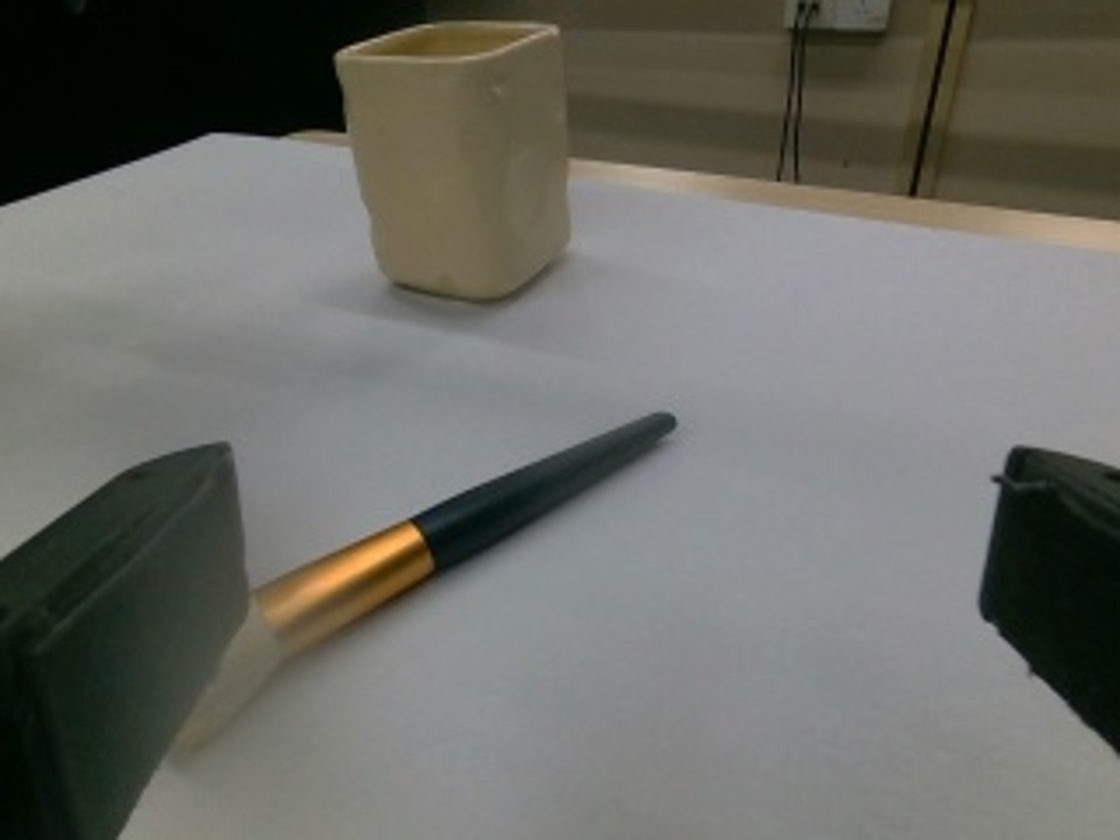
As seen in the frame, should the gold ferrule at column 334, row 589 be carried up or down to reach the cream square cup at column 453, row 85? up
Tell me: right or left, which way does the gold ferrule at column 334, row 589 have to move to be centred across the width of the photo? right
What depth direction, closer to the camera or farther from it, takes the gold ferrule at column 334, row 589 to the cream square cup at column 453, row 85? farther
